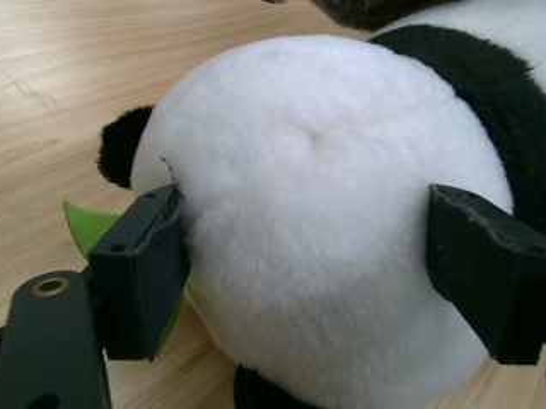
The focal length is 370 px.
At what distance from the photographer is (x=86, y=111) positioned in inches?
8.20

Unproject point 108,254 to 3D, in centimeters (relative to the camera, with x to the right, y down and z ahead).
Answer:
(-3.0, 0.9, 6.6)

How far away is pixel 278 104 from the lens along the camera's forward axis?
9.6cm

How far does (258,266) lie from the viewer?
9.1 cm

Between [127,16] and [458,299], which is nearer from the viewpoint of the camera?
[458,299]

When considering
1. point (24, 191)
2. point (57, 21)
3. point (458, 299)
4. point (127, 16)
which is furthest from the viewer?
point (127, 16)

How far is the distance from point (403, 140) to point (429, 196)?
0.052 feet

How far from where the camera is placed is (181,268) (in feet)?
0.30

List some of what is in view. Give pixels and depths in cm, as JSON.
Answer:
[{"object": "green felt leaf", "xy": [84, 225], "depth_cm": 16.4}]

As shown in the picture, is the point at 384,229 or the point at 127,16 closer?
the point at 384,229

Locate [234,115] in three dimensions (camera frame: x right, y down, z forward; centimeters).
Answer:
(-1.0, -2.3, 9.7)

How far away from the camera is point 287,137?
0.309 feet

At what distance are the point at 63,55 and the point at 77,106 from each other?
1.82 inches

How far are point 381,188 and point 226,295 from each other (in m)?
0.05

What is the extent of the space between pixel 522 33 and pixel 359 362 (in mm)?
127

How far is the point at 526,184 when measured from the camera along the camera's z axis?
0.11 m

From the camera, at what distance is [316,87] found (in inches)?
3.86

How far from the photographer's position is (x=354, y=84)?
3.95 inches
